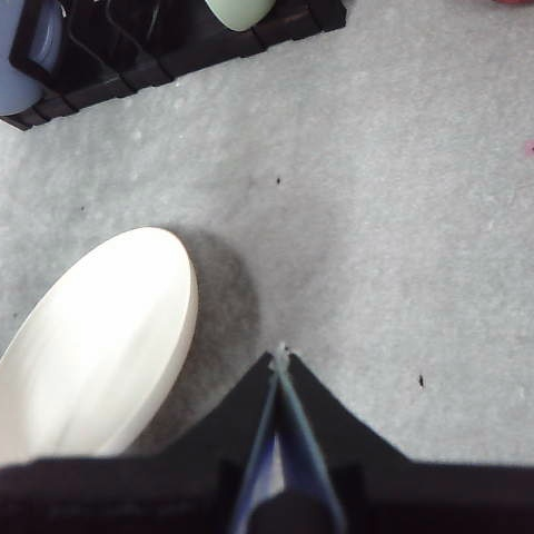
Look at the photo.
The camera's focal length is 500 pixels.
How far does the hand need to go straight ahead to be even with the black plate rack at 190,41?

around 33.4 cm

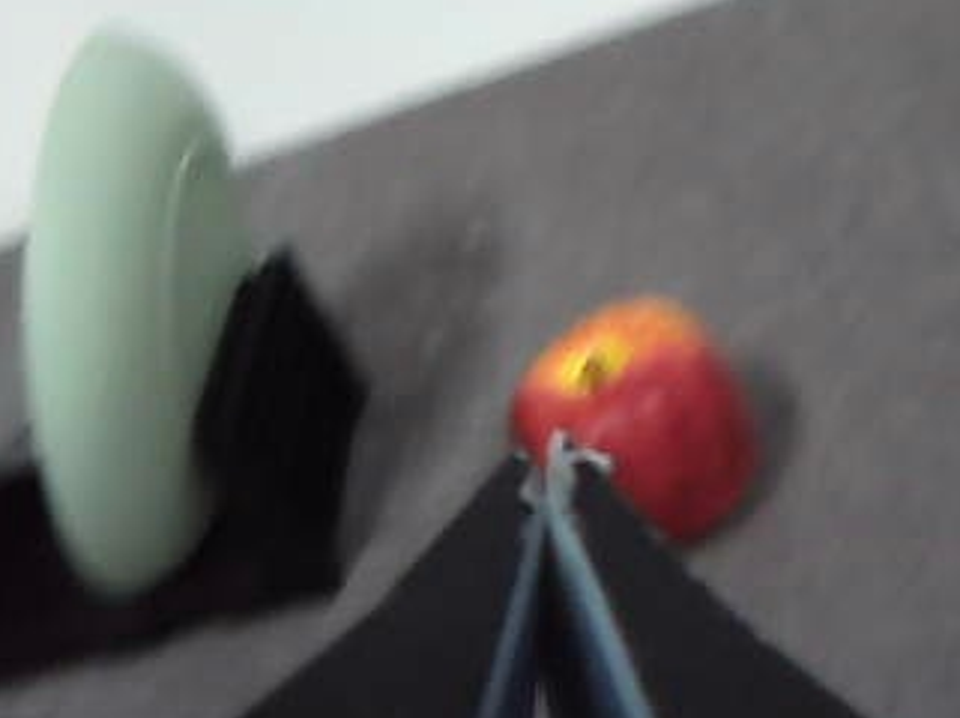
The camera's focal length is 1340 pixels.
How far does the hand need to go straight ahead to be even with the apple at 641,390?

around 24.1 cm

